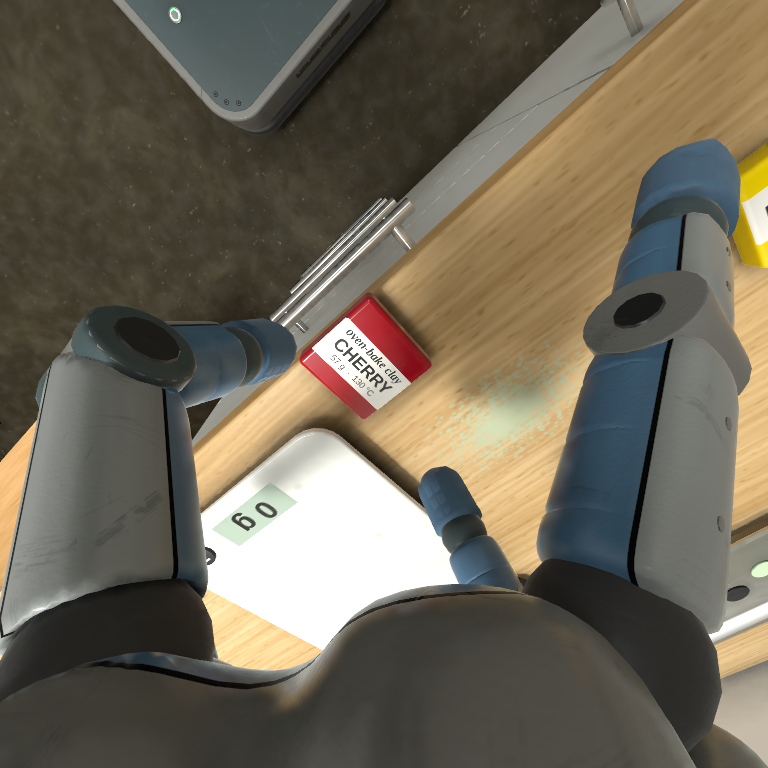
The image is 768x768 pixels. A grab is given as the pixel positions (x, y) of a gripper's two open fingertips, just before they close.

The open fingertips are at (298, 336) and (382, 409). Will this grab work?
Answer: Yes

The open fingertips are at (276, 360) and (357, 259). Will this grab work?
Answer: No

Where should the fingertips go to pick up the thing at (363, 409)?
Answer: [[319, 394], [417, 312]]

